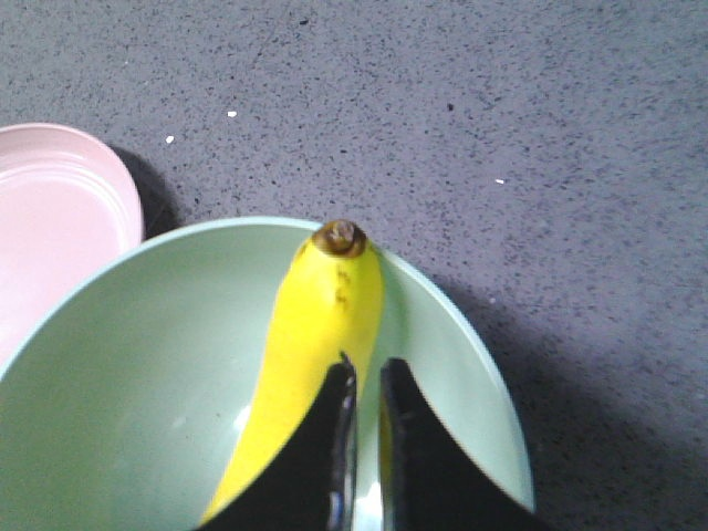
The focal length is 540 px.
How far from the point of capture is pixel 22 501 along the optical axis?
0.20 m

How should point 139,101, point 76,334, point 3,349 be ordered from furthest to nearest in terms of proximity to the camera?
point 139,101, point 3,349, point 76,334

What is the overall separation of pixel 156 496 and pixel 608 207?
26.1 centimetres

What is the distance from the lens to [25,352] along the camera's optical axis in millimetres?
208

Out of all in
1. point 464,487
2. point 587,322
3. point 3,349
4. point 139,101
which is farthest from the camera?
point 139,101

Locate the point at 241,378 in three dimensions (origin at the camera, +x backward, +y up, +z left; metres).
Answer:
(-0.258, -0.059, 0.055)

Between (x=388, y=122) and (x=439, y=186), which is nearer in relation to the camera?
(x=439, y=186)

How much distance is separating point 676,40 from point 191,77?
12.15 inches

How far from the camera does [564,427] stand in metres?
0.25

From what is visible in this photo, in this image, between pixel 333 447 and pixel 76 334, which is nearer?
pixel 333 447

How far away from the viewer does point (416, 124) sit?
33.1cm

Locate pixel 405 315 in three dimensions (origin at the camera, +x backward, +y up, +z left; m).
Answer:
(-0.206, -0.024, -0.018)

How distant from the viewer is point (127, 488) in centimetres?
23.5

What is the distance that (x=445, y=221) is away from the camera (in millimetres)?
301

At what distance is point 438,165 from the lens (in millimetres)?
316

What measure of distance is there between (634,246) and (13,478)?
11.49 inches

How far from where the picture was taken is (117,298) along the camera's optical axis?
0.726 ft

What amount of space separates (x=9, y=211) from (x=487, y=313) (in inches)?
11.78

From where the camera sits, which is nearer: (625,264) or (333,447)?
(333,447)

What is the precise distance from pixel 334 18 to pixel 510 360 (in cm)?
26.0

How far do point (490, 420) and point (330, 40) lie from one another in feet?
0.93

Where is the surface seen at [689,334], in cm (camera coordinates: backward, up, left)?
(-25.6, -3.8, -15.5)

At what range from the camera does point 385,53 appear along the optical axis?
358mm
